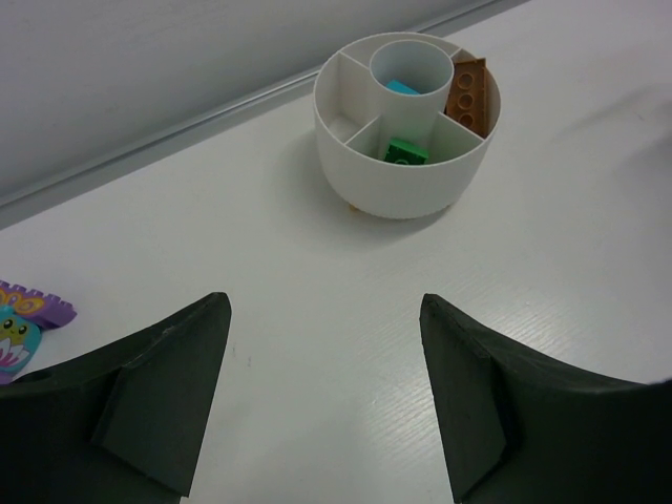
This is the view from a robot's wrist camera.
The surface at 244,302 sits 34.5 centimetres from the camera.
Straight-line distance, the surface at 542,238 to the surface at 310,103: 27.5 centimetres.
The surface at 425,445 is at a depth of 29.3 centimetres.
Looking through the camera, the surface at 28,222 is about 38.7 centimetres away.
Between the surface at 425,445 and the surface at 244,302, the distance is 18.0 centimetres.
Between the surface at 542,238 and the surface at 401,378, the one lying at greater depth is the surface at 542,238.
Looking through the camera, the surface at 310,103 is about 44.8 centimetres away.
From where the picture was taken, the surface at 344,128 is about 40.6 centimetres away.
